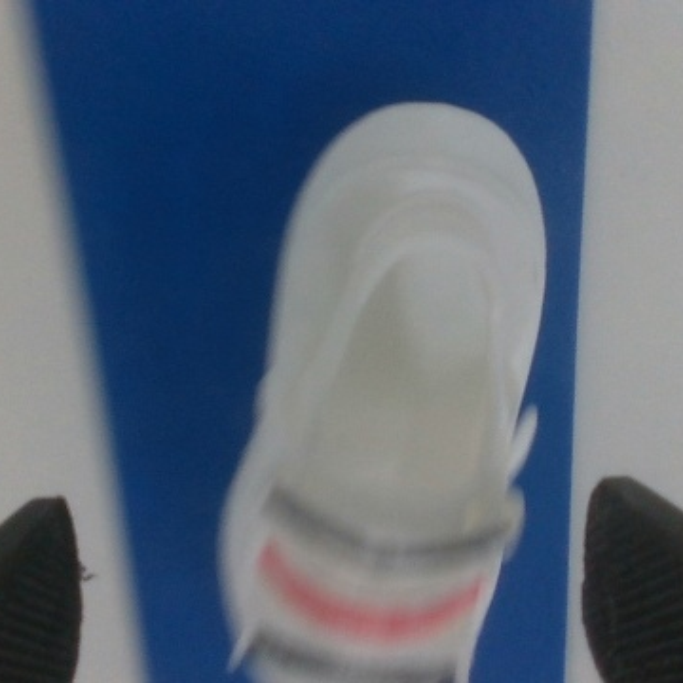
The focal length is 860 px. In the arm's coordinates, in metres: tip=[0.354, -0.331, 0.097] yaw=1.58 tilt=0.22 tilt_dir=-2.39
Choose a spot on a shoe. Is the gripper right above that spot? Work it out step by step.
Shoe: at (372, 513)
Going straight down, the gripper lands at: (378, 411)
Error right in the picture: about -0.002 m
Error up in the picture: about -0.022 m
Picture right, in the arm's axes = (cos(yaw), sin(yaw)) = (cos(1.58), sin(1.58)) = (-0.009, 1.000)
Picture up, in the arm's axes = (-sin(yaw), cos(yaw)) = (-1.000, -0.009)
Move = error right * picture right + error up * picture up = -0.002 * (-0.009, 1.000) + (-0.022) * (-1.000, -0.009) = (0.022, -0.002) m
Target = tip + move = (0.354, -0.331) + (0.022, -0.002) = (0.376, -0.333) m
Distance to move = sqrt(0.022^2 + (-0.002)^2) = 0.022 m
Lined up (within 0.02 m)? 0.022 >= 0.02, so no
